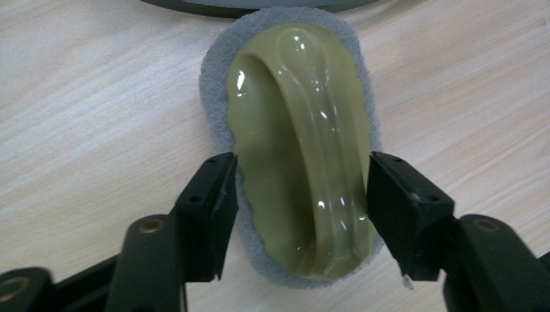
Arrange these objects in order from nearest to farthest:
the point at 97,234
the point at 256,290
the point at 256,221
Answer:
the point at 256,221 → the point at 97,234 → the point at 256,290

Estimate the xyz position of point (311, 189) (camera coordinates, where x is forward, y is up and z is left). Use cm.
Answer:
(9.0, -1.1, -1.2)

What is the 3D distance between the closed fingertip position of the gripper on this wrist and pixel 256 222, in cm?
3.0

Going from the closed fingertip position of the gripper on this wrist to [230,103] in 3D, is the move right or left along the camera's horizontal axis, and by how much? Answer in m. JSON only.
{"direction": "left", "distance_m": 0.025}

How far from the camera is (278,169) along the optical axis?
0.10 m

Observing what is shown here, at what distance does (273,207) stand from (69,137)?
0.11m

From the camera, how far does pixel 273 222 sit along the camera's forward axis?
0.11m

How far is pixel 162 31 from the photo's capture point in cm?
13.5

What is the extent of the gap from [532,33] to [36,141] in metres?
0.28

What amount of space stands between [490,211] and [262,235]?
161mm

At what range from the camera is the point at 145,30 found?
0.13 meters

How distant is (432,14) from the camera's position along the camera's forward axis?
0.520 feet

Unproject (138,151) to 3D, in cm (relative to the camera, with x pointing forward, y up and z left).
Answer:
(14.2, 0.2, 6.9)

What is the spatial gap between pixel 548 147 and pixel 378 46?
0.465 feet

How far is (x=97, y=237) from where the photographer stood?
0.474ft

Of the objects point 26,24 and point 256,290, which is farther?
point 256,290

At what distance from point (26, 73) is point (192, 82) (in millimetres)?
73

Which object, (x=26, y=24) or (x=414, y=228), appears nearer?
(x=414, y=228)

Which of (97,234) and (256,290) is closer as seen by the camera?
(97,234)

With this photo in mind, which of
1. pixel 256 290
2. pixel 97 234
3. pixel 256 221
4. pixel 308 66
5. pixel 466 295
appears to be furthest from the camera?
pixel 256 290

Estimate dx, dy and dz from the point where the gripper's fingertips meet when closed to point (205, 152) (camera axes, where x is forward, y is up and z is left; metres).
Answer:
(0.035, 0.009, 0.046)

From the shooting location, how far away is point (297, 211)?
10.5 cm

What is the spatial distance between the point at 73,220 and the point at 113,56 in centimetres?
8.4

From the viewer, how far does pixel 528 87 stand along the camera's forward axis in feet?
0.58

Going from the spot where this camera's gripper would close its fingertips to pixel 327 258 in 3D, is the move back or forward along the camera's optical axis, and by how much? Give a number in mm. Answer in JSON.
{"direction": "back", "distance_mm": 19}

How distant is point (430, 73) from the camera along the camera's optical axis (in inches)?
6.46

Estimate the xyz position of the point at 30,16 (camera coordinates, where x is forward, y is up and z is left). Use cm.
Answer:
(12.5, 6.2, 10.9)
